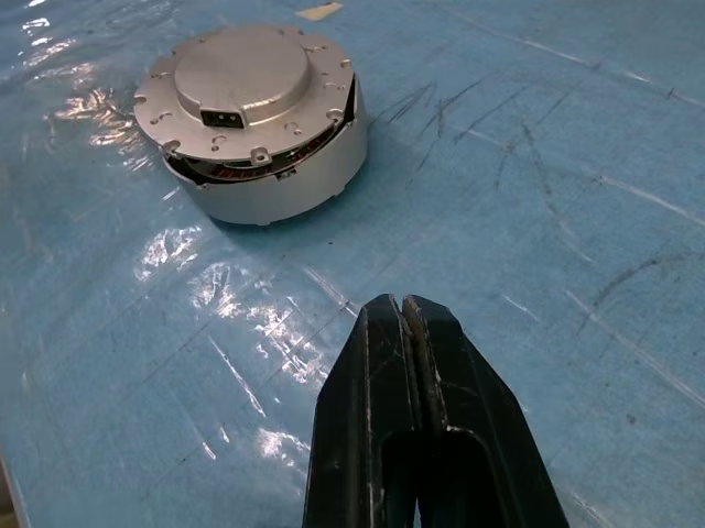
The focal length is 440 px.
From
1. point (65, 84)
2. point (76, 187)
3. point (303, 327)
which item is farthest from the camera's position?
point (65, 84)

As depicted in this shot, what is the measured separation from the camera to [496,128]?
20.2 centimetres

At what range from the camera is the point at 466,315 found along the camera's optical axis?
0.507 feet

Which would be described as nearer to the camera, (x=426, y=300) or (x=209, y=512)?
(x=426, y=300)

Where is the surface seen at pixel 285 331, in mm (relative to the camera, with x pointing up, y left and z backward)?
(-26, 23, -168)

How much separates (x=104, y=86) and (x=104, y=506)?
11.22 inches

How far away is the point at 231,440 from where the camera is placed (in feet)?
0.488

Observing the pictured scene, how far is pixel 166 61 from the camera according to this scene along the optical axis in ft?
0.645

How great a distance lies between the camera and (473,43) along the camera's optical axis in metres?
0.242

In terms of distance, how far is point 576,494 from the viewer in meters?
0.119

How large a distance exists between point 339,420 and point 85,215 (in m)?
0.227

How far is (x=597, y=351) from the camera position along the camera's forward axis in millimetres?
138

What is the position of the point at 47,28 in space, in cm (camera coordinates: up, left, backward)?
(22.1, 27.9, -40.2)

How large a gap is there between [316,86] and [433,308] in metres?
0.129

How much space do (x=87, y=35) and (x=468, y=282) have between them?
0.397 metres

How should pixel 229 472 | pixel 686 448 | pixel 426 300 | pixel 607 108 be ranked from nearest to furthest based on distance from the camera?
pixel 426 300, pixel 686 448, pixel 229 472, pixel 607 108

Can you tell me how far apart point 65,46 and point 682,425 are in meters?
0.479

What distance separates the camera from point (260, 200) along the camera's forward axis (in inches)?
7.05

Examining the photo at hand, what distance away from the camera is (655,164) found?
172 millimetres

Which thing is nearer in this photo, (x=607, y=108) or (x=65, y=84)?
(x=607, y=108)

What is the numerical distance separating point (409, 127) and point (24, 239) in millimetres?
214

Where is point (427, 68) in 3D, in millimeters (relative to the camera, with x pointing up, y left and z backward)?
(108, -45, -238)

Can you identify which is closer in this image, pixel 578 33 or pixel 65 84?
pixel 578 33
